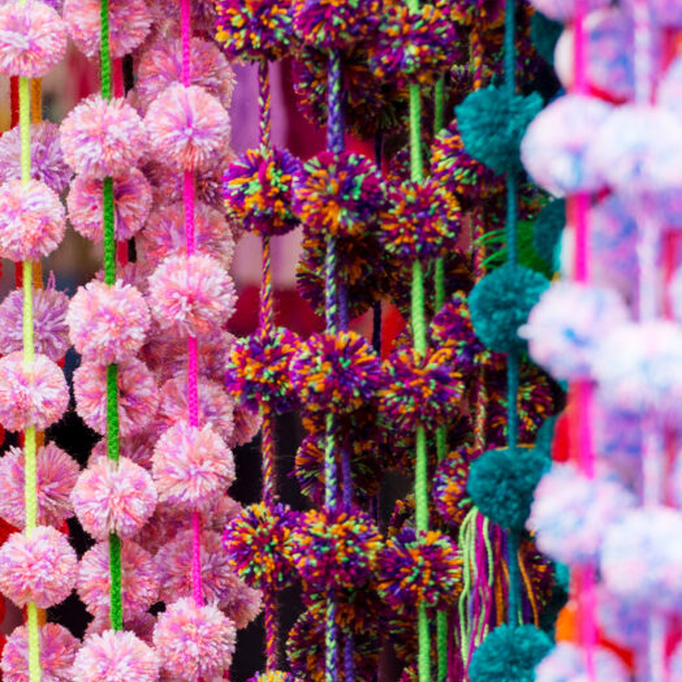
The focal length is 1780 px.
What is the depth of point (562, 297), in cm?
86.8
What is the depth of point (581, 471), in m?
0.875
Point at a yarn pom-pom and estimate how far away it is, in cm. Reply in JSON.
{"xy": [652, 557], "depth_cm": 83.4}
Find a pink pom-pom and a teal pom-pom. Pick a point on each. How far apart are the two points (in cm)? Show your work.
Pink pom-pom: pixel (191, 294), depth ≈ 108.5 cm
Teal pom-pom: pixel (509, 667), depth ≈ 94.8 cm
Difference across the image ≈ 27.6 cm
Depth difference = 108.5 - 94.8 = 13.7 cm
Total distance = √(difference across the image² + depth difference²) = √(27.6² + 13.7²) = 30.8 cm
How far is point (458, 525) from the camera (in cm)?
103.1
